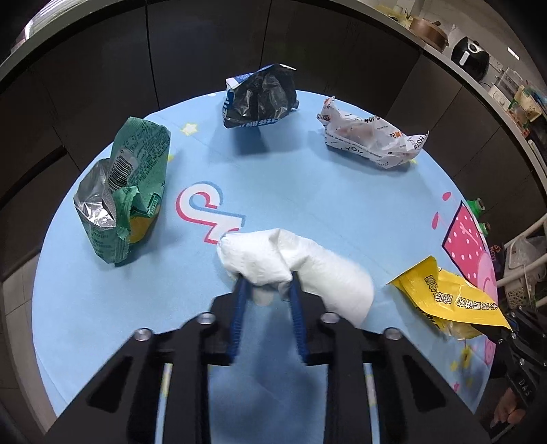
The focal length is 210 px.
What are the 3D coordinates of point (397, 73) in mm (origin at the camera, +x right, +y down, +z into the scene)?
(735, -893, 772)

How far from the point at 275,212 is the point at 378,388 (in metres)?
0.131

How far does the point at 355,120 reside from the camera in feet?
0.538

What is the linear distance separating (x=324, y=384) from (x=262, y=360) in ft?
0.150

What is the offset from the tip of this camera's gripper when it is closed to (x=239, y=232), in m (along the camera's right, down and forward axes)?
(-0.020, -0.033, 0.016)

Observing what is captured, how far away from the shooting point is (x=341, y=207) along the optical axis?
16.9 centimetres

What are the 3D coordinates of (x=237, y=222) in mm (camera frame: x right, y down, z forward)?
(-22, -5, 150)

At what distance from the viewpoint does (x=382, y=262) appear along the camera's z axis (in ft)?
0.498

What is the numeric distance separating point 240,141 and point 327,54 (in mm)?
740

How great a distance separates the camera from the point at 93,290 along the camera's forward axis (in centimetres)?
10.9

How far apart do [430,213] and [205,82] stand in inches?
25.70

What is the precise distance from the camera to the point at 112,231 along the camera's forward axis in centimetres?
9.8

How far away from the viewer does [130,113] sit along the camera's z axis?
44.8 centimetres

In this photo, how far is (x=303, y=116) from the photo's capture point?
0.221 meters

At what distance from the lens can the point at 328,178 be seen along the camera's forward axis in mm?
181

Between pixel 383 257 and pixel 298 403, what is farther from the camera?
pixel 383 257

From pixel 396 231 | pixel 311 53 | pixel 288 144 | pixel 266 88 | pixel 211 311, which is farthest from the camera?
pixel 311 53

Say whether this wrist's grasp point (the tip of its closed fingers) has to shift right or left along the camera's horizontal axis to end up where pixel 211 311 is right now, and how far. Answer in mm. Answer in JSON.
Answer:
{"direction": "left", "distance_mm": 25}

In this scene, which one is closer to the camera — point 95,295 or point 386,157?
point 95,295

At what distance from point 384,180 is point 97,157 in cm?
30.8

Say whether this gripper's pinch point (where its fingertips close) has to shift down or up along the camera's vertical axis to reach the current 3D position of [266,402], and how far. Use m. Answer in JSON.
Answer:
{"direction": "down", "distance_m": 0.073}

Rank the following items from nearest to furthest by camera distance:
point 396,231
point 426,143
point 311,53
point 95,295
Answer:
point 95,295, point 396,231, point 311,53, point 426,143

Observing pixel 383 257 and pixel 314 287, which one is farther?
pixel 383 257

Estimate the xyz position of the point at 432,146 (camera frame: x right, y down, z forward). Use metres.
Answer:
(1.026, -0.519, 0.934)

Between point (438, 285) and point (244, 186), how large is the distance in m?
0.173

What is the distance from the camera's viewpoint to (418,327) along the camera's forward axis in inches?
5.10

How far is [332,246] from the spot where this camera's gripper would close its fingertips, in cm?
5.7
